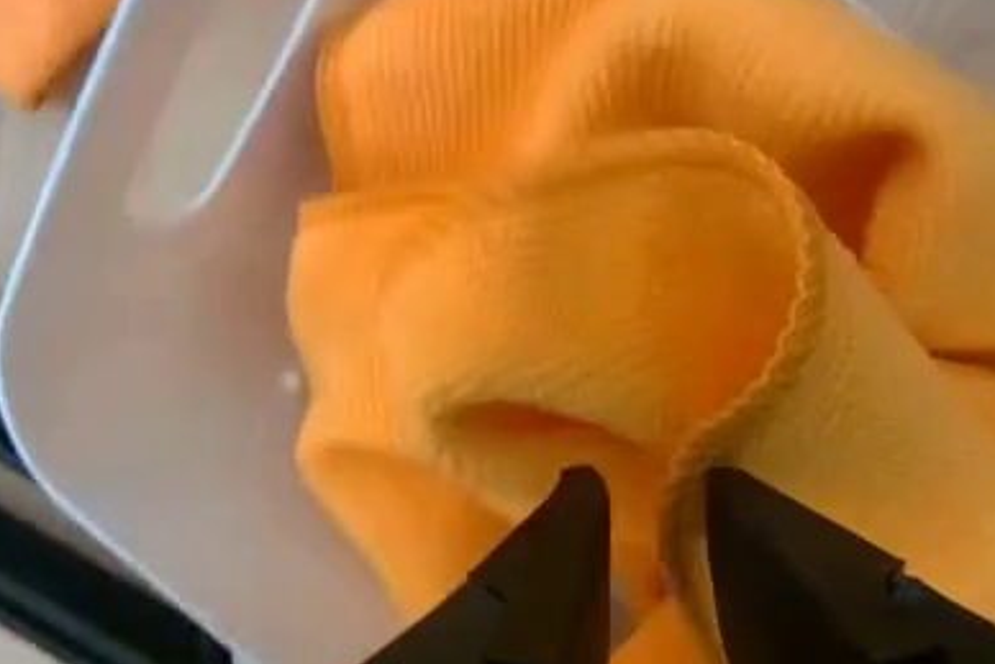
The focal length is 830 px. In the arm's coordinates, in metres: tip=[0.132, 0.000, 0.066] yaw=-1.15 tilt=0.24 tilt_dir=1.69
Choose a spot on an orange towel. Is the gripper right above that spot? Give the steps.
Orange towel: pixel (724, 290)
Where the gripper would land: (653, 520)
Offset right in the image ≈ 0.007 m
Offset up in the image ≈ 0.028 m
Image right, in the arm's axes = (cos(yaw), sin(yaw)) = (cos(-1.15), sin(-1.15)) = (0.408, -0.913)
Image up, in the arm's axes = (-sin(yaw), cos(yaw)) = (0.913, 0.408)
Move = offset right × image right + offset up × image up = 0.007 × (0.408, -0.913) + 0.028 × (0.913, 0.408) = (0.028, 0.005) m
Target = tip + move = (0.132, 0.000) + (0.028, 0.005) = (0.160, 0.005) m
Length of the move = √(0.028² + 0.005²) = 0.028 m
Lined up (within 0.02 m)? 0.028 ≥ 0.02, so no
